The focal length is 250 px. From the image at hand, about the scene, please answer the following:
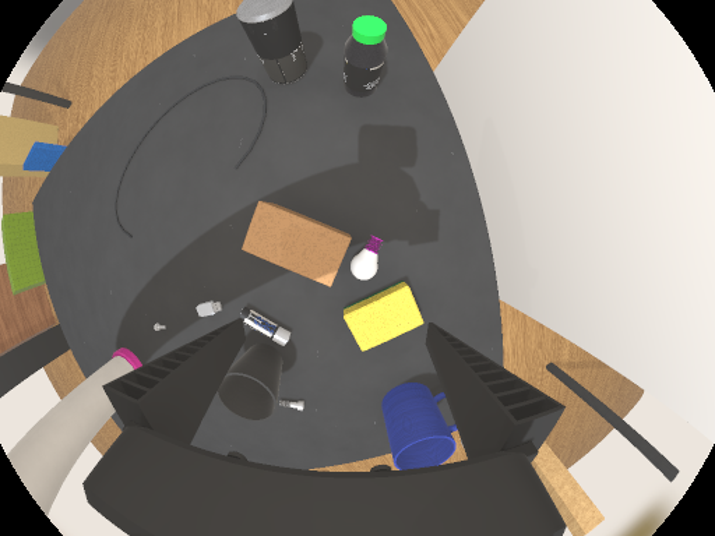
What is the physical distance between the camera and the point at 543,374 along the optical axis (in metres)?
1.346

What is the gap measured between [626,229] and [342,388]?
553mm

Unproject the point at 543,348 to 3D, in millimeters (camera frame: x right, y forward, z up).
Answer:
(1268, 1290, -546)

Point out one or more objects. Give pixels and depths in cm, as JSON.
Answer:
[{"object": "USB stick", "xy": [208, 309], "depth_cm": 29.4}, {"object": "box", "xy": [296, 242], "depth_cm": 23.2}, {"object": "cup", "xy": [250, 392], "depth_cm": 28.1}, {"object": "bulb", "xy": [366, 260], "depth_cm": 27.4}, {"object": "mug", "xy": [416, 425], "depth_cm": 25.8}, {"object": "sponge", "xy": [383, 316], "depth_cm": 28.8}]

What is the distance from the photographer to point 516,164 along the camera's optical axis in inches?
19.53

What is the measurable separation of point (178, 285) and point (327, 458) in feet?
1.327

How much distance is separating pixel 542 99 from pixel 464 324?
18.62 inches

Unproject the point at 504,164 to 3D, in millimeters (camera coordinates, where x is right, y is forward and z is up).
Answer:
(393, 540, 278)

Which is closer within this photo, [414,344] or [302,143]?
[302,143]

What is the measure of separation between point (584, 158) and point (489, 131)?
1.021 ft

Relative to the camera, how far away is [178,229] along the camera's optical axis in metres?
0.278

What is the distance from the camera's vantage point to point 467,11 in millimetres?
822

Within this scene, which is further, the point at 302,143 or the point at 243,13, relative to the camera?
the point at 302,143

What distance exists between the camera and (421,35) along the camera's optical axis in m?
0.871

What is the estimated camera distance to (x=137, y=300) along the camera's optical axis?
0.961 ft

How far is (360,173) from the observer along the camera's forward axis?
282 millimetres

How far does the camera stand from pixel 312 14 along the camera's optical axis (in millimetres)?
224

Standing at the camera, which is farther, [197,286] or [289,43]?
[197,286]
